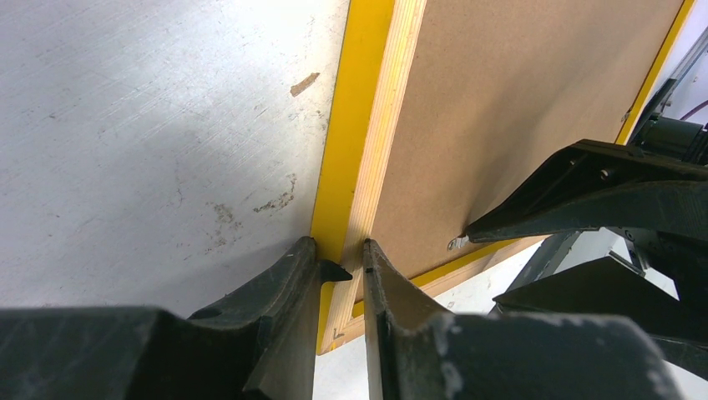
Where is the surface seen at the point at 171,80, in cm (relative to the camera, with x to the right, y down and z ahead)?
(-4.7, -3.2, 9.3)

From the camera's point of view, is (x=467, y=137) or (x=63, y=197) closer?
(x=63, y=197)

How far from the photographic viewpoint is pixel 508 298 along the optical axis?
9.42 inches

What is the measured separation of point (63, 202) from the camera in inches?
3.45

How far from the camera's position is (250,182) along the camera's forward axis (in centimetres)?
12.2

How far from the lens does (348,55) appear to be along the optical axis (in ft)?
0.40

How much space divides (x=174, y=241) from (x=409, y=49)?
3.86 inches

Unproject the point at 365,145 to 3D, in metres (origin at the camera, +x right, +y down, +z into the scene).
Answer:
(0.005, -0.020, 0.125)

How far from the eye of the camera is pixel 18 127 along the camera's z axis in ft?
0.25

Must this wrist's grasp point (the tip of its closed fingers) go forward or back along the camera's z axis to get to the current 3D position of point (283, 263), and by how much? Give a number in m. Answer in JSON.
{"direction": "back", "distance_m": 0.041}

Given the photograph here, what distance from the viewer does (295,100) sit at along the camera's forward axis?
0.12 metres

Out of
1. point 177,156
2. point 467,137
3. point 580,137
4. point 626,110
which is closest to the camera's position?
point 177,156

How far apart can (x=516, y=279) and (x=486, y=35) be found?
0.32m

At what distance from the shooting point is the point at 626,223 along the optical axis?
6.26 inches

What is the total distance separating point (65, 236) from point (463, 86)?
0.518 ft

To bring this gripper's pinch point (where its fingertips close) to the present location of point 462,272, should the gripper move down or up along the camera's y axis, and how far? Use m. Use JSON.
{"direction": "down", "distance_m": 0.027}

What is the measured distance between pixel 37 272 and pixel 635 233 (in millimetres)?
253

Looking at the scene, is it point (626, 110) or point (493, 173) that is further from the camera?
point (626, 110)

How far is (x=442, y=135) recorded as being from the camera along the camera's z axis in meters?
0.17

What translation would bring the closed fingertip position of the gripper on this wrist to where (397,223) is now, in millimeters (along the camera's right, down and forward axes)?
(27, -8, 24)

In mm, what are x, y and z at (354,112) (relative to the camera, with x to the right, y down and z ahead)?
(1, -32, 125)

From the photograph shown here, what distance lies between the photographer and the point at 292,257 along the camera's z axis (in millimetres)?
116

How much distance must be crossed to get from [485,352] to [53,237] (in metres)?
0.10

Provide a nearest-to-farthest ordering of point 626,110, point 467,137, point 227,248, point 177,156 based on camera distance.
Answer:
1. point 177,156
2. point 227,248
3. point 467,137
4. point 626,110

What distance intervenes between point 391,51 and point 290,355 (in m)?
0.09

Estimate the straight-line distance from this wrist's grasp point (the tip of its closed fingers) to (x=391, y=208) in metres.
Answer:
0.03

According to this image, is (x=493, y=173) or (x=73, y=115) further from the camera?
(x=493, y=173)
